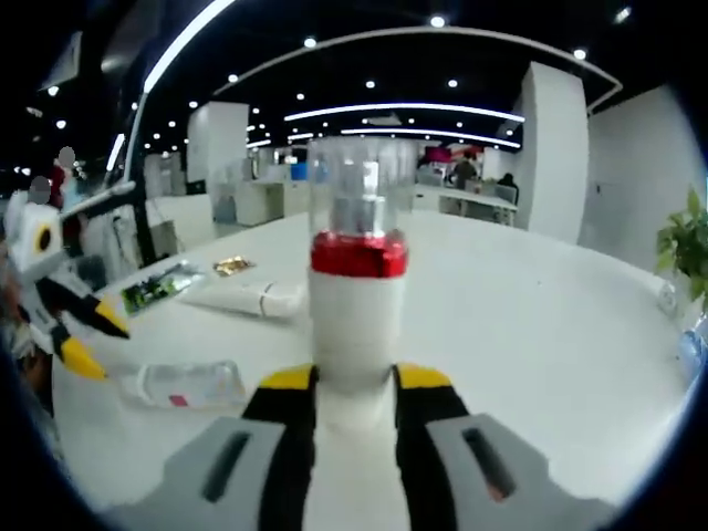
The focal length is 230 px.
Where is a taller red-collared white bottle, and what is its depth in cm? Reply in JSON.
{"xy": [362, 177], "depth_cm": 6.7}
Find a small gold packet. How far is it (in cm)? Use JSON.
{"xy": [235, 264], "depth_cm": 38.6}
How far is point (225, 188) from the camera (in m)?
3.477
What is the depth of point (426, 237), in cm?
58.2
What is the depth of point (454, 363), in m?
0.191
